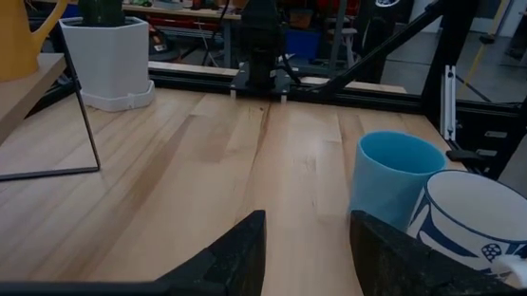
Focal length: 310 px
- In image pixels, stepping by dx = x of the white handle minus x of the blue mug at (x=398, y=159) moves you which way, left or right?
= right
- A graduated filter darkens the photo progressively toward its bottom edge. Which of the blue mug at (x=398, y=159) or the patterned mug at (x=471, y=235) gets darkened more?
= the patterned mug
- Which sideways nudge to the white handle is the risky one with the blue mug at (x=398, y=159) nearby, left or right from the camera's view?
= left
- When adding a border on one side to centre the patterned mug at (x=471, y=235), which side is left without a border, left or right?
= left
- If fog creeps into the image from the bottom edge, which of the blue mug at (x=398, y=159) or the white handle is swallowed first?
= the white handle
